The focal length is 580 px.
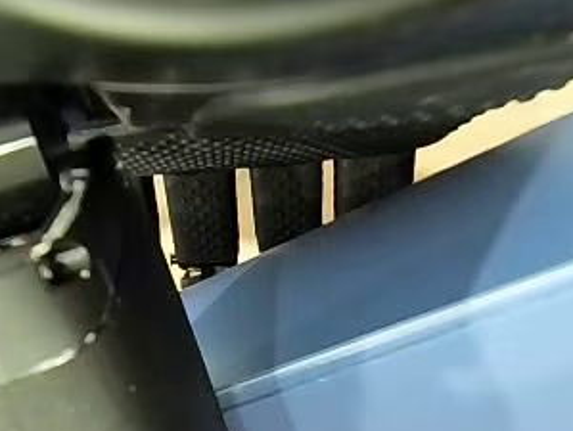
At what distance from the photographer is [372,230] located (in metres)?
0.107

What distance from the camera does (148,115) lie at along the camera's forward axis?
0.062 metres

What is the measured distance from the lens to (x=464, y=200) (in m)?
0.104

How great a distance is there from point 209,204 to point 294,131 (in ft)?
0.180

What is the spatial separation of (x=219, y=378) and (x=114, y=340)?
0.112 ft

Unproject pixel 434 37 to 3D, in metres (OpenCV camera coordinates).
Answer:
(0.012, -0.014, 0.055)

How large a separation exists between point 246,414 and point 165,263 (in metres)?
0.032

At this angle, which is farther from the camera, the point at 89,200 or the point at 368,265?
the point at 368,265

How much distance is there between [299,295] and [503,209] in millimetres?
34

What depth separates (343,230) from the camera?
4.32 inches

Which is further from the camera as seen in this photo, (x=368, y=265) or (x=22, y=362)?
(x=368, y=265)

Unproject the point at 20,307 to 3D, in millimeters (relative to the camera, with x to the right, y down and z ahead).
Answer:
(-25, 8, 52)

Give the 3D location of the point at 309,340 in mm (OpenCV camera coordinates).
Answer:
(4, 19, 89)

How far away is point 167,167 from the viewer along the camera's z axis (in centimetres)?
8.2

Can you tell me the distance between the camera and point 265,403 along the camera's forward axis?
0.286ft

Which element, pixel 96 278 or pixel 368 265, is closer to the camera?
pixel 96 278

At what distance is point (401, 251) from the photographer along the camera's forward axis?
0.325 feet

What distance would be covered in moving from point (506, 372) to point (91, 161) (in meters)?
0.067

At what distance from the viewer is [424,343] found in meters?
0.085

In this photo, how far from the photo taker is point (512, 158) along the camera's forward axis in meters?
0.110

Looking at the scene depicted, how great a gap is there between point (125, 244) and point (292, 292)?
44 mm
